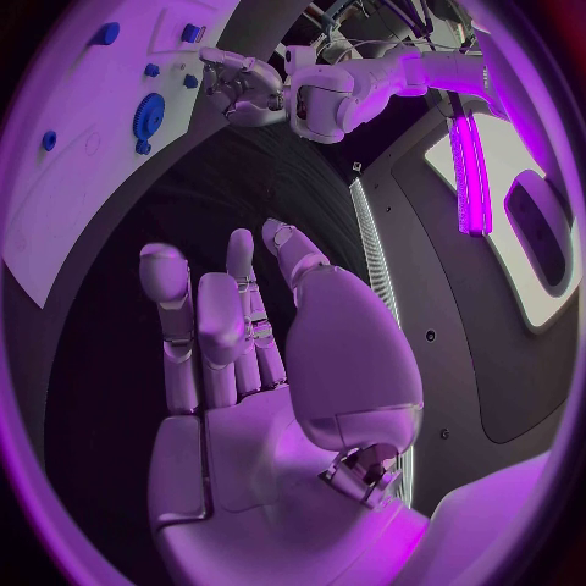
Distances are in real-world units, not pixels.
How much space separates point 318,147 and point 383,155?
1.105 m

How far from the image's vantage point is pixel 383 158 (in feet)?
6.738

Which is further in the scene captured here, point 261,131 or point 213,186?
point 261,131

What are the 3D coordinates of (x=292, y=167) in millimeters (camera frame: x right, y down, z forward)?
(40, -980, 1439)

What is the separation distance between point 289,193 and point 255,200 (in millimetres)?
403

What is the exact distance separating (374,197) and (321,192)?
3.233 feet

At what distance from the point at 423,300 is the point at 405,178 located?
1349 millimetres

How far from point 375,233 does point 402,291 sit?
76.7cm

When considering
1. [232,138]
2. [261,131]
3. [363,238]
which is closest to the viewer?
[232,138]

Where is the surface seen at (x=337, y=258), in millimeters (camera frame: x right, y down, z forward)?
(426, -240, 1376)

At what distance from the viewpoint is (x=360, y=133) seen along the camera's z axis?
6.666ft

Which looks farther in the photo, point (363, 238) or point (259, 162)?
point (363, 238)

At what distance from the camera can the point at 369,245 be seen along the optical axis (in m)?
1.849

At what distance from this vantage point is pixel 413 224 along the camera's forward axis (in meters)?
1.395

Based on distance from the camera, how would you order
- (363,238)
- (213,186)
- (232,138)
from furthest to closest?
(363,238)
(232,138)
(213,186)

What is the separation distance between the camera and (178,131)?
0.241 meters

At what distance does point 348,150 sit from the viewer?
91.23 inches

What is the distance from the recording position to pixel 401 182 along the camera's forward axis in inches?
65.28

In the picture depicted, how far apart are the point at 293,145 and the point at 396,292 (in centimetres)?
173.6

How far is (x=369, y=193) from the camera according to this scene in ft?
7.141

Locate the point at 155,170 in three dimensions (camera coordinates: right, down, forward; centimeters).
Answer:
(-28.2, -20.9, 24.5)

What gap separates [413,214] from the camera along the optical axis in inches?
55.71
